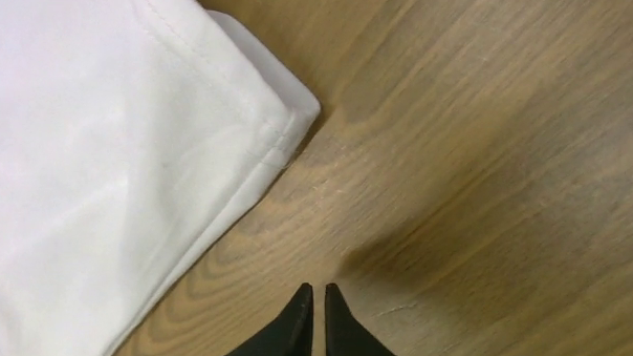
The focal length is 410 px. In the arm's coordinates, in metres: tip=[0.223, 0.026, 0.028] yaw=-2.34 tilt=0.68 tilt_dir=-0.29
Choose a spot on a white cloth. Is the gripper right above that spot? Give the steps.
White cloth: pixel (149, 122)
Going straight down, the gripper lands at: (333, 279)
Offset right in the picture ≈ -0.080 m
Offset up in the picture ≈ 0.061 m
Picture right, in the arm's axes = (cos(yaw), sin(yaw)) = (cos(-2.34), sin(-2.34)) = (-0.696, -0.718)
Picture up, in the arm's axes = (-sin(yaw), cos(yaw)) = (0.718, -0.696)
Move = offset right × picture right + offset up × picture up = -0.080 × (-0.696, -0.718) + 0.061 × (0.718, -0.696) = (0.099, 0.015) m
New position = tip + move = (0.223, 0.026) + (0.099, 0.015) = (0.322, 0.041) m
Length of the move = √(0.099² + 0.015²) = 0.100 m
Lined up (within 0.02 m)? 0.100 ≥ 0.02, so no
